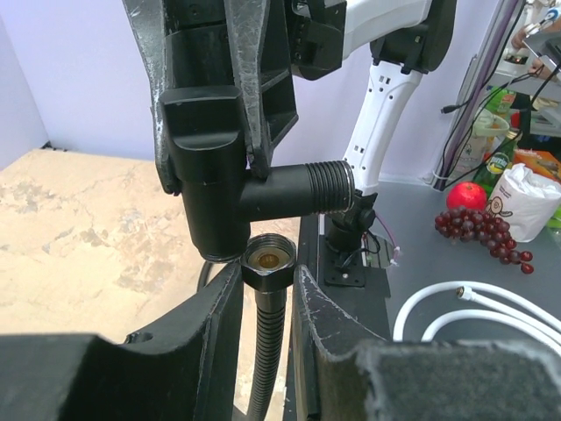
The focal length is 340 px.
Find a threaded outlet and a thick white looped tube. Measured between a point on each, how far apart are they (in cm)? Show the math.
Threaded outlet: pixel (331, 180), depth ~ 12.5 cm
Thick white looped tube: pixel (460, 315), depth ~ 54.2 cm
Offset across the image ~ 31.6 cm
Depth offset = 54.2 - 12.5 = 41.7 cm
Straight-line distance = sqrt(offset across the image**2 + depth offset**2) = sqrt(31.6**2 + 41.7**2) = 52.3 cm
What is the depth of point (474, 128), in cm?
78.8
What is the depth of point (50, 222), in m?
0.663
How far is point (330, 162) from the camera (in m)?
0.129
